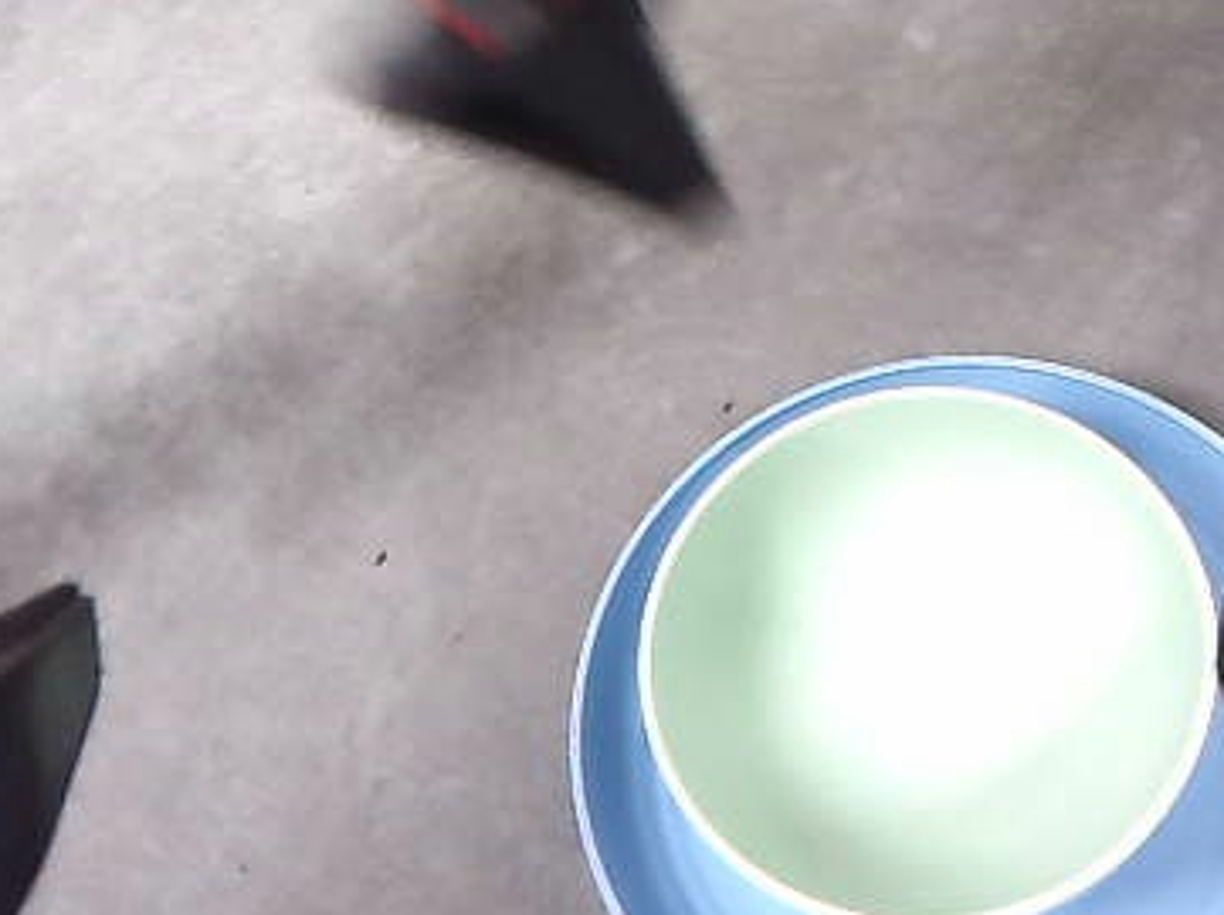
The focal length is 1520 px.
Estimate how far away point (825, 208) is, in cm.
52.7
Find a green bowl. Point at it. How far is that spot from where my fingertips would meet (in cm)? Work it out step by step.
Where the fingertips would meet: at (669, 629), depth ~ 12.3 cm
Green bowl: at (927, 689), depth ~ 40.8 cm
Forward = object depth - fingertip depth = 40.8 - 12.3 = 28.5 cm
Right of the fingertips ~ 7.1 cm
Down from the fingertips ~ 8.4 cm
Straight-line distance = sqrt(forward**2 + right**2 + down**2) = sqrt(28.5**2 + 7.1**2 + 8.4**2) = 30.5 cm
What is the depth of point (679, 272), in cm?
52.9
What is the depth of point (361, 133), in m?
0.624
